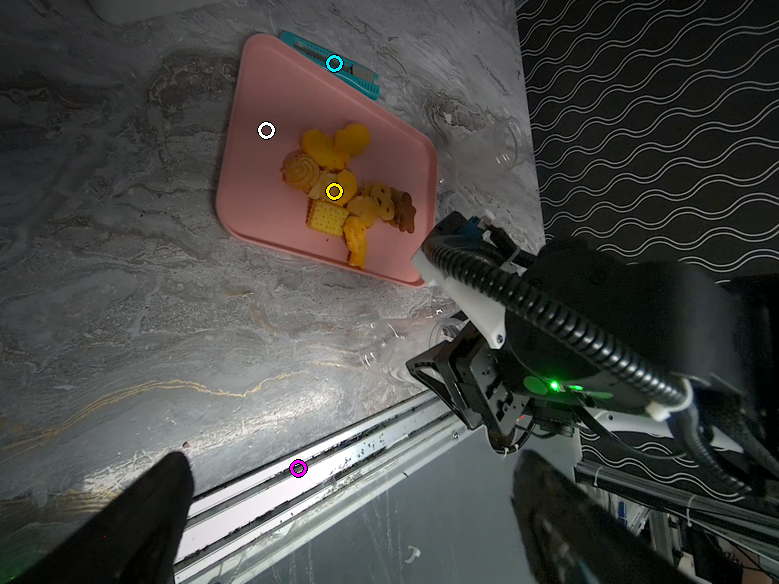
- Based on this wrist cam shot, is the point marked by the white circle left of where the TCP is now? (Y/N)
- Y
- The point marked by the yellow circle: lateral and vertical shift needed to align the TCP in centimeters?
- left by 2.3 centimeters / up by 0.4 centimeters
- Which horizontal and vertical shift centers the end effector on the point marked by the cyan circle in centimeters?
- left by 2.5 centimeters / up by 12.9 centimeters
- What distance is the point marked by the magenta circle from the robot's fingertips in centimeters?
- about 30.5 centimeters
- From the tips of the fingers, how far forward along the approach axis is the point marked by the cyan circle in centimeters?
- about 42.7 centimeters
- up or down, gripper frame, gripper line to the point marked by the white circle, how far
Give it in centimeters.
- up by 6.2 centimeters
